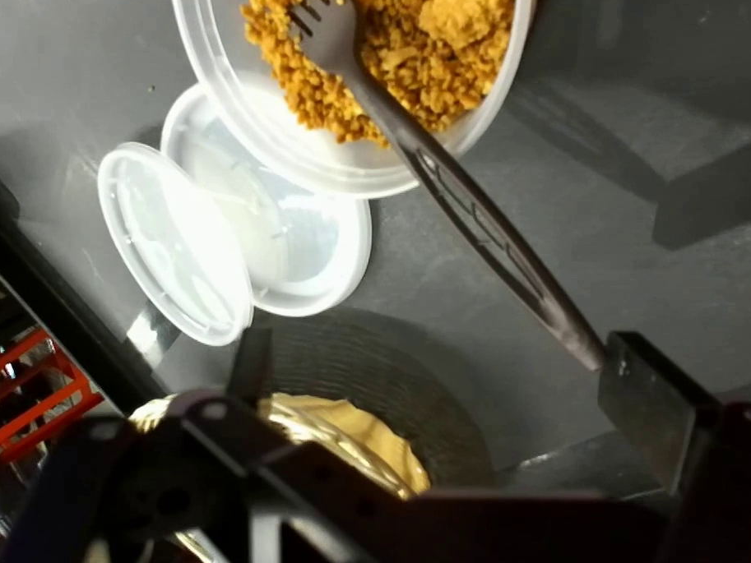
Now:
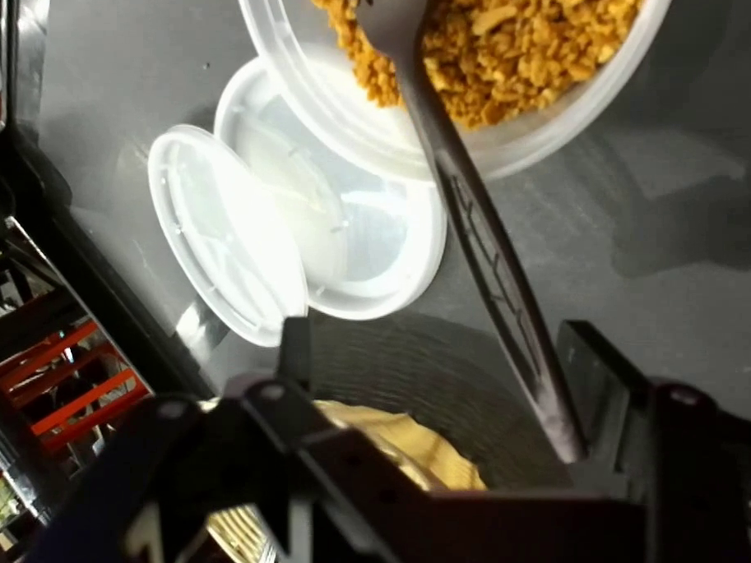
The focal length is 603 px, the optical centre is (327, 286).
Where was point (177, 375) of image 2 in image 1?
[129, 379]
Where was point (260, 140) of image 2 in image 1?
[204, 155]
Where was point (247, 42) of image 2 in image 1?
[188, 69]
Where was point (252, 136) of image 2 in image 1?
[197, 152]
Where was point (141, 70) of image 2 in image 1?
[89, 91]
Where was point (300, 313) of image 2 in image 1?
[248, 316]
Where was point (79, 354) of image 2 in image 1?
[20, 370]
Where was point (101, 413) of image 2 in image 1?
[46, 429]
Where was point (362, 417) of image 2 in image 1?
[305, 404]
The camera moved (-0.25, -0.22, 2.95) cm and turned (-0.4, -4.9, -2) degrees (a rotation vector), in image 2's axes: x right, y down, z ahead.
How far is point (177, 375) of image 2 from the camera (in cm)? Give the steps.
Match in image 1: (129, 379)
Lens distortion: small
Without the rotation = (129, 379) rotated by (0.4, 4.9, 2) degrees = (182, 367)
Shift in y = 367 − 375 = -8 px, too small to triangulate
Depth ≈ 45.4 cm
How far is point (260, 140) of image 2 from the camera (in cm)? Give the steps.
Match in image 1: (204, 155)
Lens distortion: small
Without the rotation = (204, 155) rotated by (0.4, 4.9, 2) degrees = (261, 149)
Shift in y = 149 − 140 = 9 px, too small to triangulate
Depth ≈ 26.6 cm
